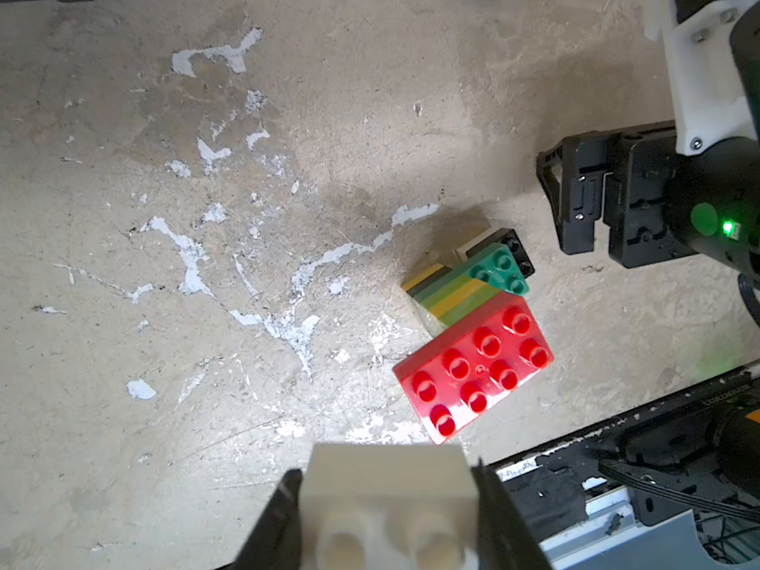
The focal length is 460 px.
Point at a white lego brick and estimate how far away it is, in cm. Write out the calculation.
Pixel: (387, 501)
Opposite edges: (302, 548), (475, 548)
Span in the image = 475 - 302 = 173 px
Actual span ≈ 2.8 cm
Distance from the camera = focal length × actual span / span in the image = 460 × 2.8 / 173 = 7.4 cm
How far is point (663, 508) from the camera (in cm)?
36.4
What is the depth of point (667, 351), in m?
0.369
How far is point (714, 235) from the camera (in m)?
0.215
